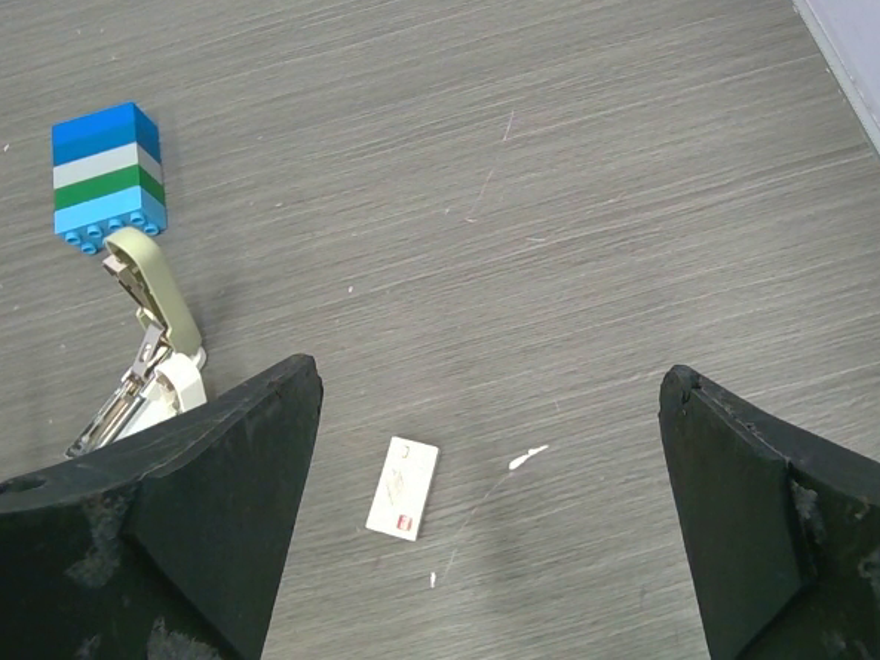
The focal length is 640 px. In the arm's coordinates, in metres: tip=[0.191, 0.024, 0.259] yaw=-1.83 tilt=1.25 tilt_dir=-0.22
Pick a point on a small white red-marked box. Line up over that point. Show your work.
Small white red-marked box: pixel (401, 493)
Where the gripper would land: (543, 485)
Gap right in the picture ≈ -0.082 m
Gap up in the picture ≈ -0.005 m
Picture right, in the arm's axes = (cos(yaw), sin(yaw)) = (cos(-1.83), sin(-1.83)) = (-0.256, -0.967)
Picture up, in the arm's axes = (-sin(yaw), cos(yaw)) = (0.967, -0.256)
Move = gap right × picture right + gap up × picture up = -0.082 × (-0.256, -0.967) + (-0.005) × (0.967, -0.256) = (0.016, 0.081) m
Target = tip + move = (0.191, 0.024) + (0.016, 0.081) = (0.207, 0.105) m
Length of the move = √(0.016² + 0.081²) = 0.083 m
Lined up before the move (within 0.02 m)? 0.083 ≥ 0.02, so no
